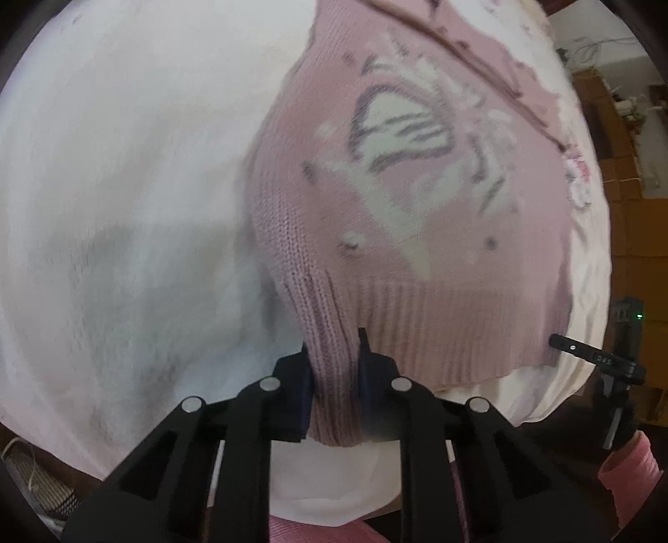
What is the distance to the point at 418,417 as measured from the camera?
62 mm

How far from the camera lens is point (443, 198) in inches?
6.56

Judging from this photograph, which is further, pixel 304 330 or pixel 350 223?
pixel 350 223

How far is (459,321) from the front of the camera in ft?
0.568

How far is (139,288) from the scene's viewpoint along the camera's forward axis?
9.7 cm

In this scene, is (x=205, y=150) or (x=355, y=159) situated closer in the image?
(x=205, y=150)

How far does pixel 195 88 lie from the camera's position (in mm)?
100

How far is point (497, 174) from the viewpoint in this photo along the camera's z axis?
200 millimetres

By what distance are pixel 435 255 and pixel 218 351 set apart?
5.67 inches

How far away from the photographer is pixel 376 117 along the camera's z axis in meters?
0.145

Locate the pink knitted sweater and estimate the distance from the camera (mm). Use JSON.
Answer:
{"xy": [409, 201], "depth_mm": 154}

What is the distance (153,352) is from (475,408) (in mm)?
143

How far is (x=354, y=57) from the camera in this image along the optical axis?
139 mm

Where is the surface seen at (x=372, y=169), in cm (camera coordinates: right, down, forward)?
(2.3, -6.3, 14.3)

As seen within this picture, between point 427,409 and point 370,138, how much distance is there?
0.484ft

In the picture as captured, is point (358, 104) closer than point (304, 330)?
No

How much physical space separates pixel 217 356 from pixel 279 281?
0.054 meters

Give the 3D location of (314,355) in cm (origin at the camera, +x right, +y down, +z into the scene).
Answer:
(-0.8, 3.2, 9.7)
